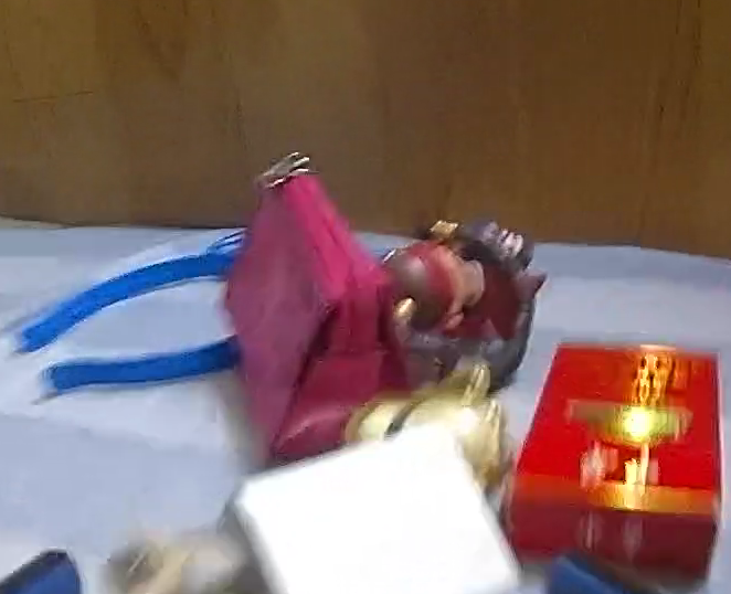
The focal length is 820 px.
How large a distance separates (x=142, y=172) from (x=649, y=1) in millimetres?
289

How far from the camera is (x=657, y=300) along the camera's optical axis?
37.3 cm

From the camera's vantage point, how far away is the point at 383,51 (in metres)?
0.386

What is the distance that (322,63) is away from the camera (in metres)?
0.398

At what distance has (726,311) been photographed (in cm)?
36.1

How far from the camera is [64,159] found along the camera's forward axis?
47.0 cm

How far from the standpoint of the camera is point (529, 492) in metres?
0.212

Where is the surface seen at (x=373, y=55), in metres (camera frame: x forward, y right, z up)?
(0.388, 0.005, 0.118)

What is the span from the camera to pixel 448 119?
39.3 centimetres

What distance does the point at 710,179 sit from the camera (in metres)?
0.377

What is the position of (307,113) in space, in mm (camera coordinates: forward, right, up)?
(411, -29, 94)

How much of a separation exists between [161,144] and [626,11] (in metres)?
0.257

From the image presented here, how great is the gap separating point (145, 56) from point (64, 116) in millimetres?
71

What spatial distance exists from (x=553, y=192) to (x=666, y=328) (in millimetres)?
91

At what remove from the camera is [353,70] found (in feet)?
1.294

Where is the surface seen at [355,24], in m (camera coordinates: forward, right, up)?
(0.384, -0.004, 0.133)
